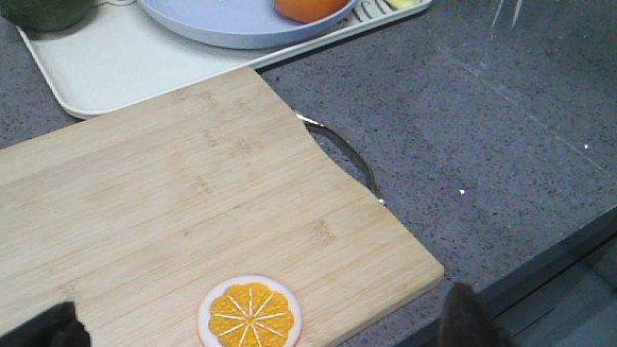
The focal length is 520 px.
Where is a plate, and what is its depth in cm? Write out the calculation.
Position in the image: (228, 18)
Edges: (161, 24), (335, 24)
Size in the image = 335 - 161 = 174 px
Physical size: about 15.3 cm
Depth = focal length * physical size / size in the image = 520 * 15.3 / 174 = 45.7 cm
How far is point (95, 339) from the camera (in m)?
0.28
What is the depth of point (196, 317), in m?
0.29
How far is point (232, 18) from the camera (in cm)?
49.7
